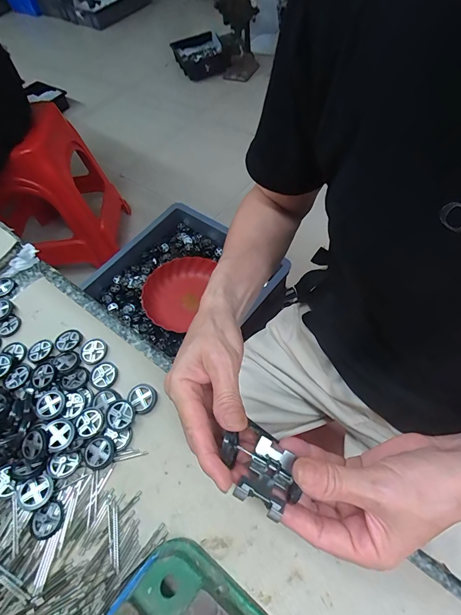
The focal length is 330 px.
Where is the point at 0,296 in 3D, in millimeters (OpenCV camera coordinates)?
(-275, -14, 400)

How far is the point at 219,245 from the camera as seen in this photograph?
977 mm

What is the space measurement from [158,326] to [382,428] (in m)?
0.571

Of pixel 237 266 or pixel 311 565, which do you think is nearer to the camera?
pixel 311 565

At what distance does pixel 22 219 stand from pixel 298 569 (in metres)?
1.467

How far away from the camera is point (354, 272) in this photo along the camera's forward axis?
38.7 cm

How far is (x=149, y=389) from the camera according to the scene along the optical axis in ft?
1.046

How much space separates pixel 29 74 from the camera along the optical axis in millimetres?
1708

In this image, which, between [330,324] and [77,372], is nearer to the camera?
[77,372]

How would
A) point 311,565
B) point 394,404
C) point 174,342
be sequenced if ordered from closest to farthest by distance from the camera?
point 311,565
point 394,404
point 174,342

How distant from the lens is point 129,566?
252 mm

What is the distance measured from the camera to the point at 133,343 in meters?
0.356

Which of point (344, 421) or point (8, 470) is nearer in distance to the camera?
point (8, 470)

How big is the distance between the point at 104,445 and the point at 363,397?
10.98 inches

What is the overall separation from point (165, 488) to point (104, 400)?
0.324ft

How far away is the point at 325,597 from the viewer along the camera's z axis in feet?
0.765

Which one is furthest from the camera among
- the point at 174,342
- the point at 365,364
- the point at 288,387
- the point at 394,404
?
the point at 174,342

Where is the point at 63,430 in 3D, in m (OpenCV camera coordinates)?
(-0.149, 0.110, 0.299)

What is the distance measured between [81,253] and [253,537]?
1.224 meters

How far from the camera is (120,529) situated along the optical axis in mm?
267

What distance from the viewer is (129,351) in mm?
350

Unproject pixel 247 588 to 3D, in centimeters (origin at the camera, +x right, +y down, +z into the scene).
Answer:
(1.2, 20.3, 24.1)
